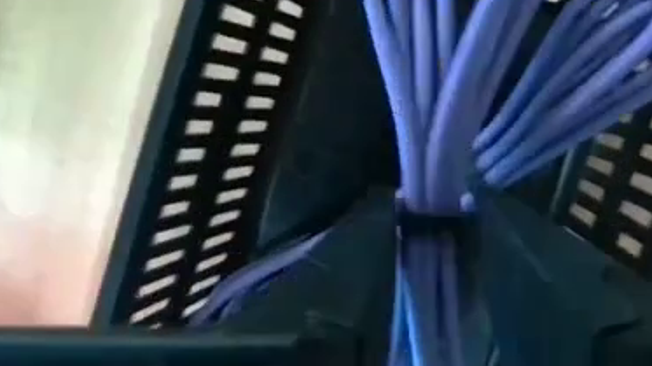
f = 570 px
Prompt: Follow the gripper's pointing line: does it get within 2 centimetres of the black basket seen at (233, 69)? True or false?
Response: false

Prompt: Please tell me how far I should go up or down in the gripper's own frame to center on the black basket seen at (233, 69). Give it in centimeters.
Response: 2.1 up

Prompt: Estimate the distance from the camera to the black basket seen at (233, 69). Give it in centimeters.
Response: 14.0

